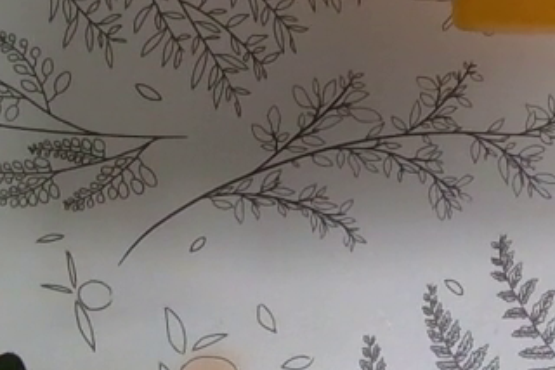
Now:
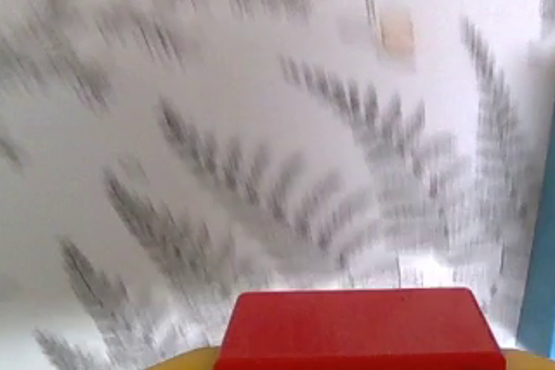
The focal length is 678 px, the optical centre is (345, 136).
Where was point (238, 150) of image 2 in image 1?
[553, 297]
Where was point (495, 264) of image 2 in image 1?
out of view
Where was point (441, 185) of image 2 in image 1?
out of view
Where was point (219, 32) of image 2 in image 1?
out of view
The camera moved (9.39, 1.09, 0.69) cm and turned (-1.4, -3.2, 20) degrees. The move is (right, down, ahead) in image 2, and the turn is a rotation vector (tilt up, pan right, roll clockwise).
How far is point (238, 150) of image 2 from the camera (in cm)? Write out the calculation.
Same point in image 1: (553, 297)
Lens distortion: small
Corrected for the turn = (553, 297) rotated by (1.4, 3.2, -20) degrees = (634, 194)
Disparity in x = 634 − 238 = 396 px
Pixels from centre = 634 − 345 = 289 px
Depth = (focal length × move right − pixels from centre × move ahead) ÷ disparity = (678 × 9.39 − 289 × 0.69) ÷ 396 = (6366.42 − 199.41) ÷ 396 = 6167.01 ÷ 396 = 15.6 cm
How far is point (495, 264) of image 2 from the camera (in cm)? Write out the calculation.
Same point in image 1: out of view, so can't triangulate
Estimated depth ≈ 16.1 cm
